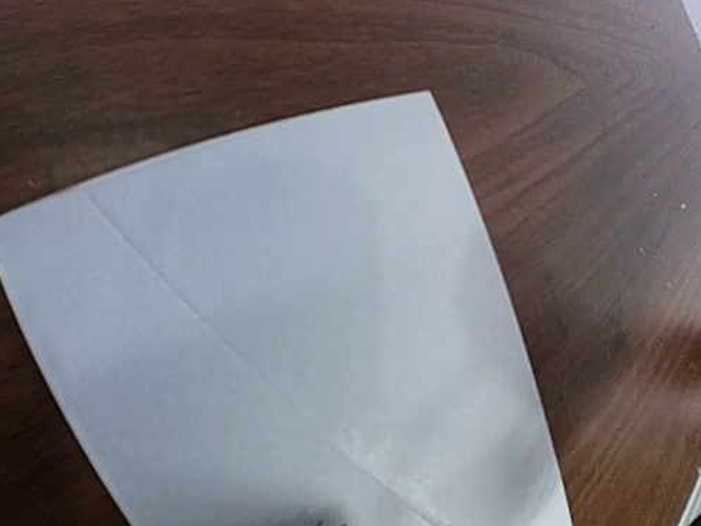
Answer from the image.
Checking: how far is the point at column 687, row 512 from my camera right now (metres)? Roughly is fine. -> Looks like 0.24 m.
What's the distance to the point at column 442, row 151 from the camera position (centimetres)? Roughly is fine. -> Its depth is about 13 cm.
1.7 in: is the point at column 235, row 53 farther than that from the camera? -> yes
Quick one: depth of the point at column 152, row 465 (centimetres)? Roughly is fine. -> About 7 cm from the camera.
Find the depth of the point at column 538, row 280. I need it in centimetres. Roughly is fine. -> About 14 cm.
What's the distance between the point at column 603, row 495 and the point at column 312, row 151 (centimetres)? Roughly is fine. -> 17 cm
